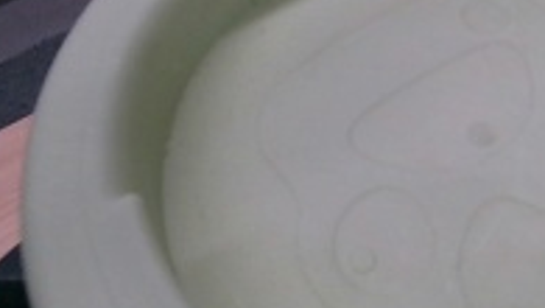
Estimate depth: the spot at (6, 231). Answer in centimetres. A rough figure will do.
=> It's 36 cm away.
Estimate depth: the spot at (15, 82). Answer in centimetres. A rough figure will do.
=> It's 141 cm away.
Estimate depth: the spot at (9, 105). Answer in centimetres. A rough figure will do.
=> It's 137 cm away.
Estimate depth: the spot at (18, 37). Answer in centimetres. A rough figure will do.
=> It's 150 cm away.
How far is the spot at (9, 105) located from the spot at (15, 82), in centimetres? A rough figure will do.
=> About 6 cm.
